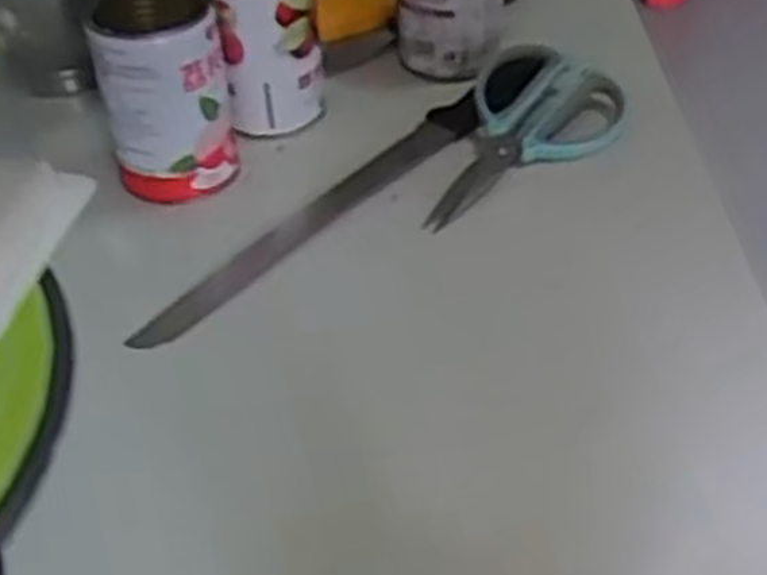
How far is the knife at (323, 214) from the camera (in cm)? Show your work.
Opposite edges: (128, 346), (537, 61)
Actual size across the view: about 29.8 cm
Size in the image = sqrt((537 - 128)^2 + (346 - 61)^2) = 499 px
Focal length: about 1060 px
Distance = focal length * actual size / size in the image = 1060 * 29.8 / 499 = 63.3 cm
